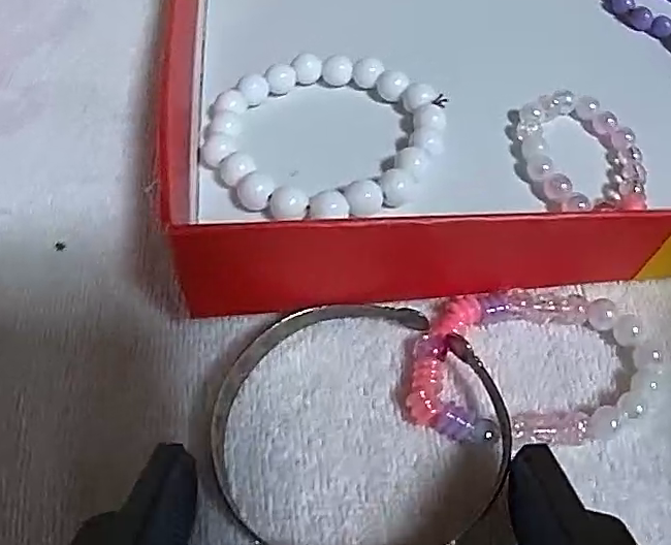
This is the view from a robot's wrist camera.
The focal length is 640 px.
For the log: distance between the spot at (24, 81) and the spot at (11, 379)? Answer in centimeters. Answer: Roughly 11.9 cm.
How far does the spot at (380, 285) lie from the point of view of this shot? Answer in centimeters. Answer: Roughly 14.3 cm.
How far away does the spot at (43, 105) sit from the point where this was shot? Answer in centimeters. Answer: Roughly 19.2 cm.
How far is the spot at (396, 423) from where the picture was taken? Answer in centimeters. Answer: Roughly 13.4 cm.
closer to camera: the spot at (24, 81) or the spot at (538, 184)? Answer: The spot at (538, 184).
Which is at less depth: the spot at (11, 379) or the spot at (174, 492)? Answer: The spot at (174, 492).
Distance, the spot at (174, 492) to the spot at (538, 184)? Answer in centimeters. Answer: Roughly 12.5 cm.
